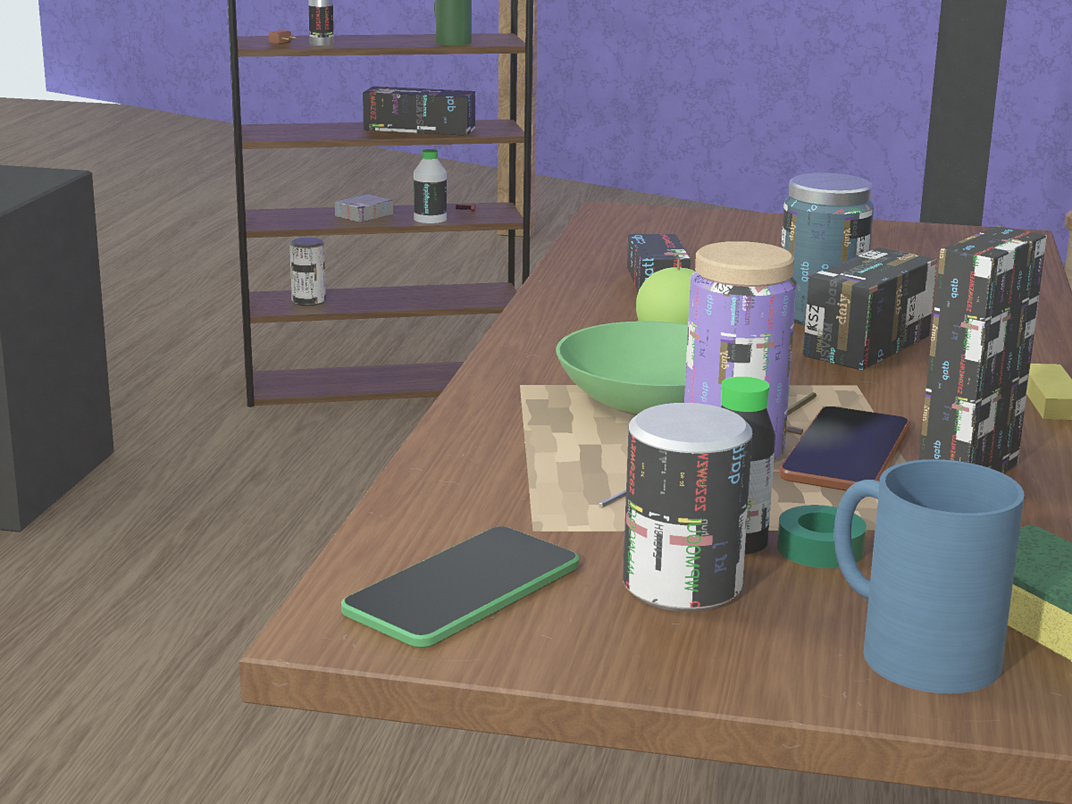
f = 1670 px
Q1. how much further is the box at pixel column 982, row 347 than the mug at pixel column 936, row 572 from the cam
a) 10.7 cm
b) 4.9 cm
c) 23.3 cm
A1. c

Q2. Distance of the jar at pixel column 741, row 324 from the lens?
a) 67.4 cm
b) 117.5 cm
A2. b

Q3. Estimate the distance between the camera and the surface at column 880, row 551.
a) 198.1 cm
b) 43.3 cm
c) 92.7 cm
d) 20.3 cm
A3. c

